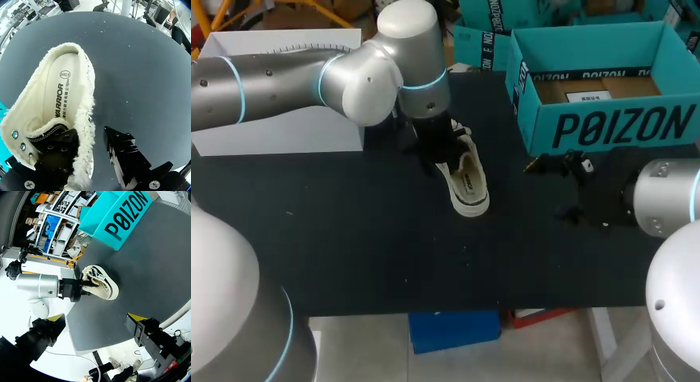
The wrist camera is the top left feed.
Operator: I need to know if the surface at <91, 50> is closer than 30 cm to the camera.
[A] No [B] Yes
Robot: [B] Yes
